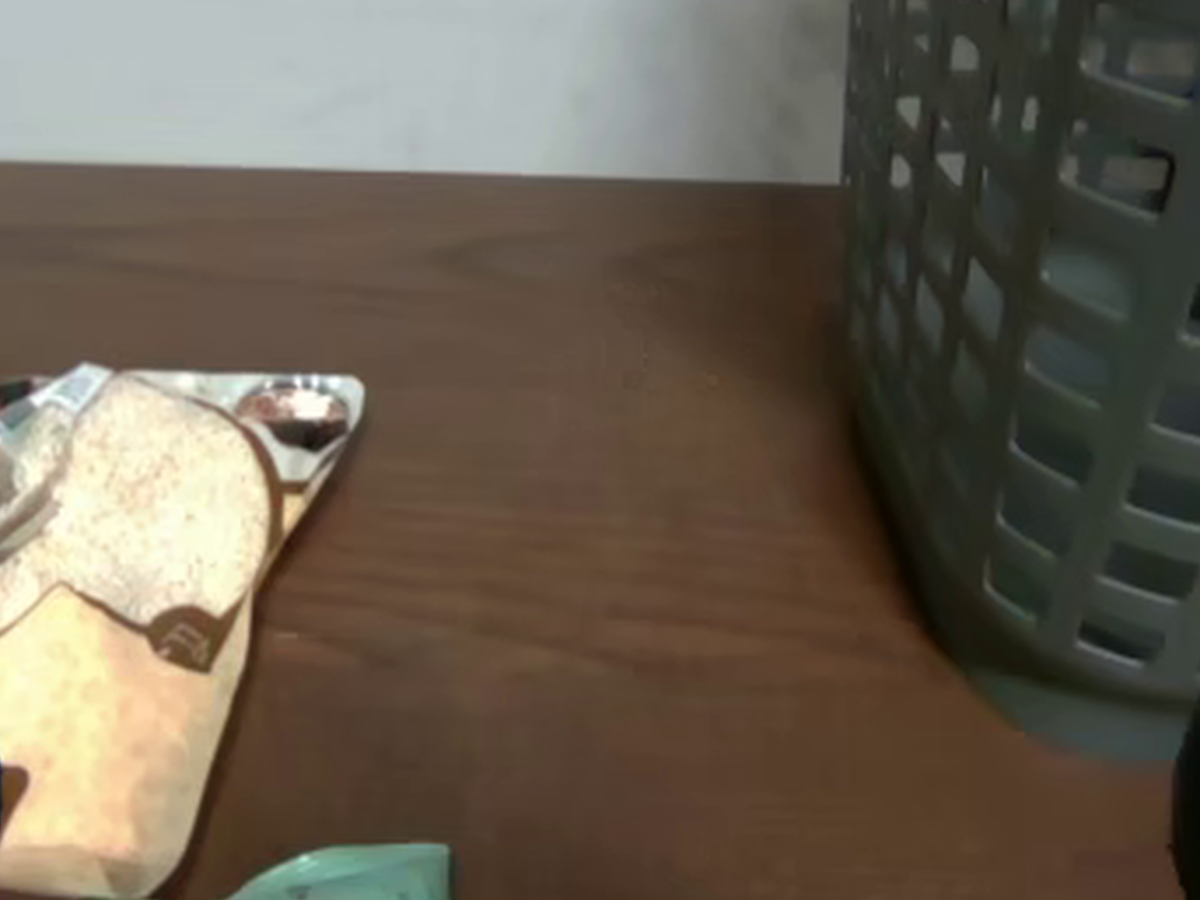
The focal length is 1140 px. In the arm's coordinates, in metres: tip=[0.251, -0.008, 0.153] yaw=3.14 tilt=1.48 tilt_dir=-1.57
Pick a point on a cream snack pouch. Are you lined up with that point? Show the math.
Cream snack pouch: at (57, 604)
Where the gripper would land if it went straight down: below the picture
Offset right in the picture ≈ -0.124 m
Offset up in the picture ≈ 0.164 m
Picture right, in the arm's axes = (cos(yaw), sin(yaw)) = (cos(3.14), sin(3.14)) = (-1.000, 0.002)
Picture up, in the arm's axes = (-sin(yaw), cos(yaw)) = (-0.002, -1.000)
Move = offset right × picture right + offset up × picture up = -0.124 × (-1.000, 0.002) + 0.164 × (-0.002, -1.000) = (0.124, -0.164) m
Goal = tip + move = (0.251, -0.008) + (0.124, -0.164) = (0.375, -0.172) m
Distance to move = √(0.124² + (-0.164)²) = 0.206 m
Lined up (within 0.02 m)? 0.206 ≥ 0.02, so no
